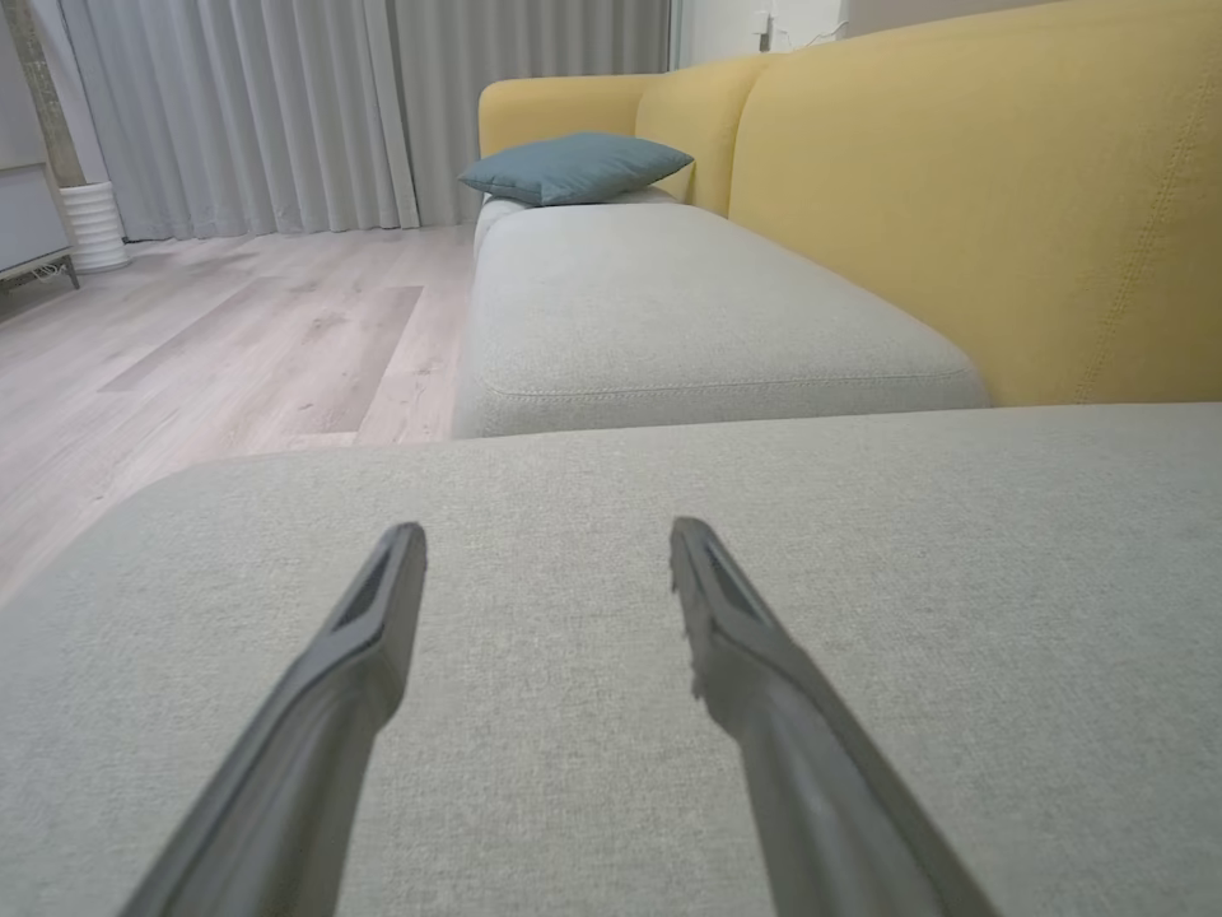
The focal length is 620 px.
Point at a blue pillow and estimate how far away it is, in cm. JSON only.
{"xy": [581, 167], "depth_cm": 156.4}
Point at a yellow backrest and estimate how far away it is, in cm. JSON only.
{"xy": [1062, 167], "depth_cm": 57.4}
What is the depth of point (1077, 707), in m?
0.220
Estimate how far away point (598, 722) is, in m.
0.229
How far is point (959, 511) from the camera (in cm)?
32.4
